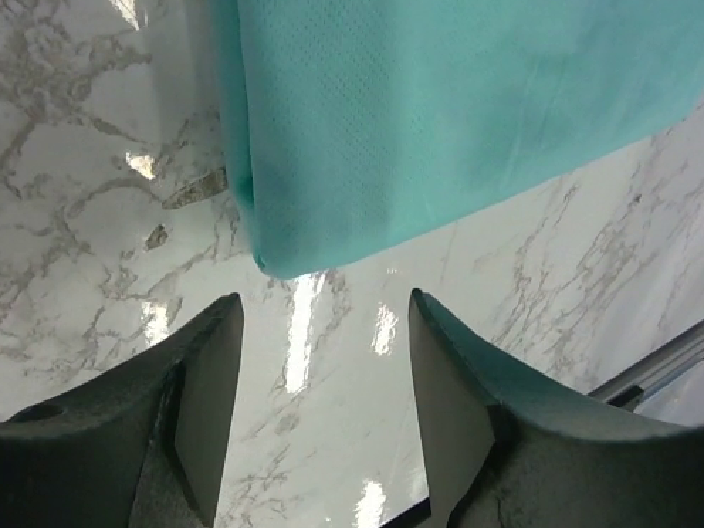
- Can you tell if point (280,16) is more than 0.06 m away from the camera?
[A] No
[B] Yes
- B
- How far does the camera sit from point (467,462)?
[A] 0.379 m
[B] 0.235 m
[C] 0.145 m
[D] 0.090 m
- D
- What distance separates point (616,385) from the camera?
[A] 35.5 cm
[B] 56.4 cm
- B
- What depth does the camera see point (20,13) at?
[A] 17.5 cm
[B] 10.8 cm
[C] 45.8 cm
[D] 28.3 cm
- B
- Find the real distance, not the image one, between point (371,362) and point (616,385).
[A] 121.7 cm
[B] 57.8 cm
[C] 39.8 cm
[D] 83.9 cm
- C
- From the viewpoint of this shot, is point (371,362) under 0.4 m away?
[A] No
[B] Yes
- B
